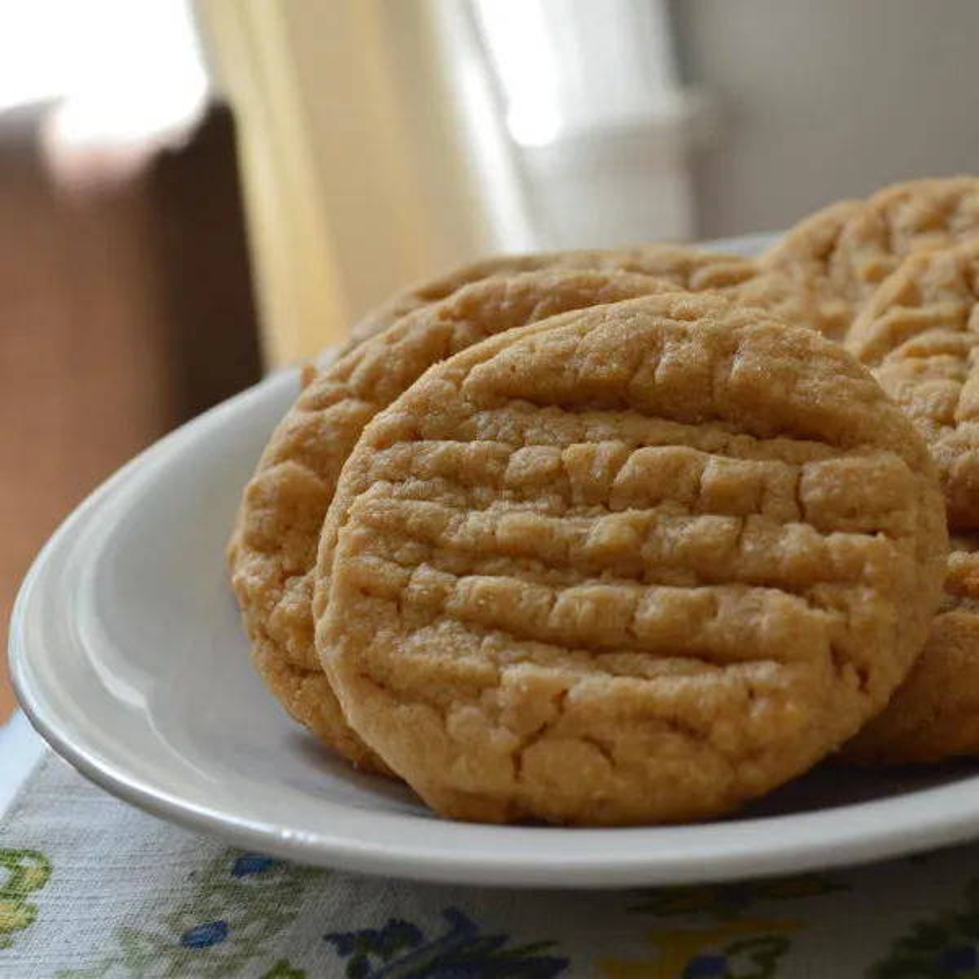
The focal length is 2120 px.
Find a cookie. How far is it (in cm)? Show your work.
Pixel: (627, 567)
Edges: (318, 650), (935, 478)
Size in the image = sqrt((935 - 318)**2 + (650 - 478)**2) = 641 px
True size ~ 7.4 cm
Distance from the camera = focal length * true size / size in the image = 2120 * 7.4 / 641 = 24.5 cm
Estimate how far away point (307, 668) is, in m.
0.270
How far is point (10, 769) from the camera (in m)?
0.301
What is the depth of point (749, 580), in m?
0.242
